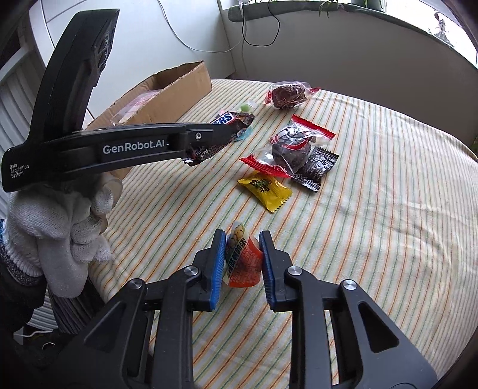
Prompt: Any idea how wide the yellow packet located at (x=266, y=188) is? Give it in inches. Tell me briefly.
Response: Somewhere near 0.9in.

Prompt: which is nearer, the red-orange snack packet located at (x=243, y=265) or the cardboard box
Answer in a sentence.
Response: It's the red-orange snack packet.

Prompt: what's the real distance the yellow packet located at (x=266, y=188) to the red-orange snack packet located at (x=243, y=265)
Give it in inches. Tell me briefly.
Response: Around 3.1in, point to point.

Prompt: Camera distance of the yellow packet located at (x=266, y=188)? Give it in inches. Tell me briefly.
Response: 6.2in from the camera.

Prompt: Along its longest axis, how long is the yellow packet located at (x=266, y=188)? Give it in inches. Tell me briefly.
Response: Maybe 1.5in.

